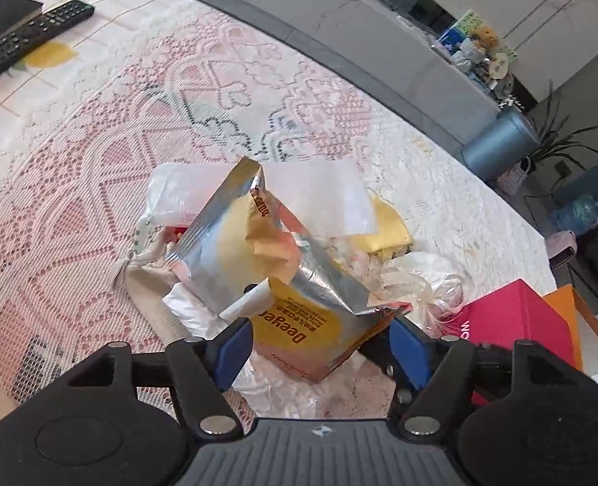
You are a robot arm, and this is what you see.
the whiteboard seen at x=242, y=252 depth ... whiteboard not found
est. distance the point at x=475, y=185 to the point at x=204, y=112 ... 18.8 inches
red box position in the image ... x=520, y=326
